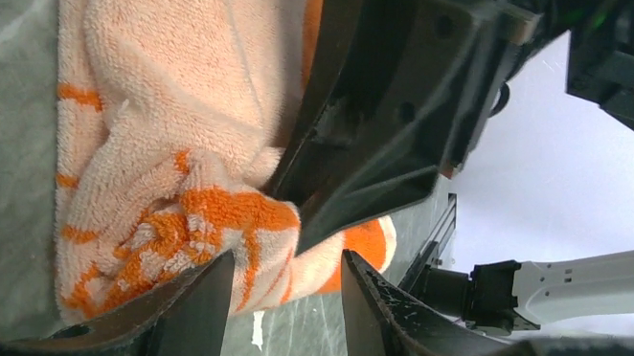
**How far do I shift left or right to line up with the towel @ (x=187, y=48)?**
I'd say 3.4 cm left.

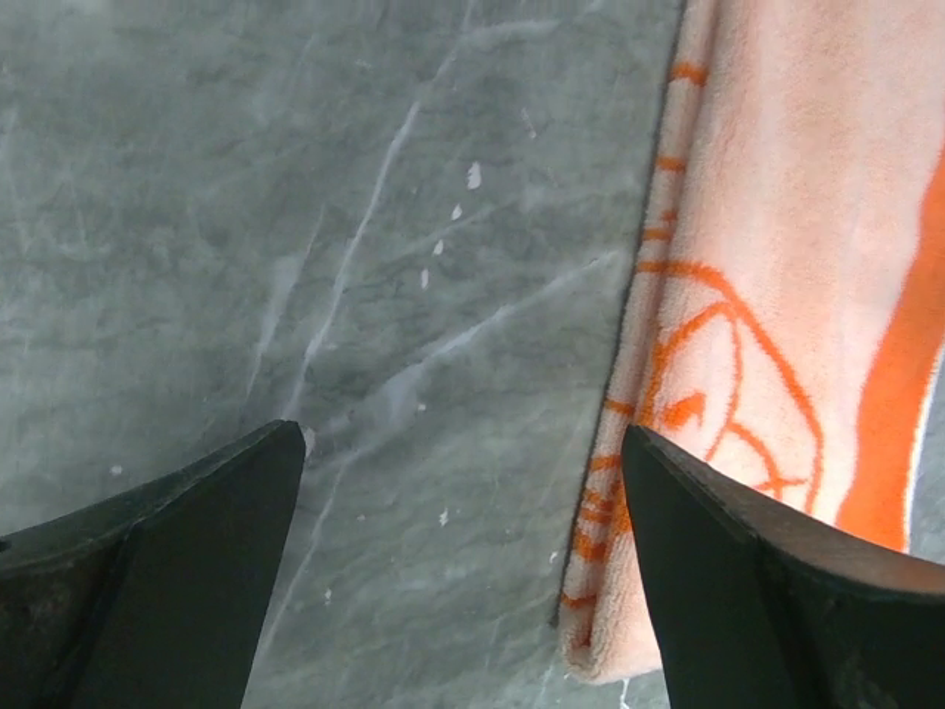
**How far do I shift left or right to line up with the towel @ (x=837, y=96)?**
I'd say 12.1 cm right.

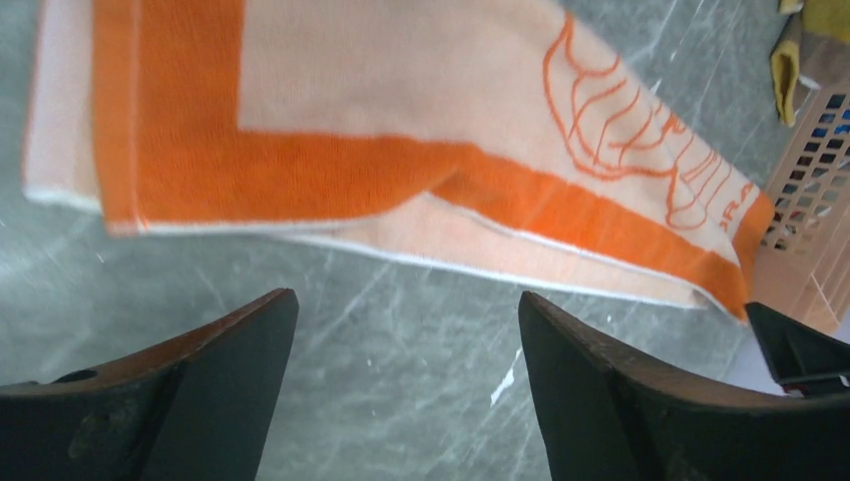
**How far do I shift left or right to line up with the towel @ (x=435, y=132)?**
I'd say 1.2 cm right.

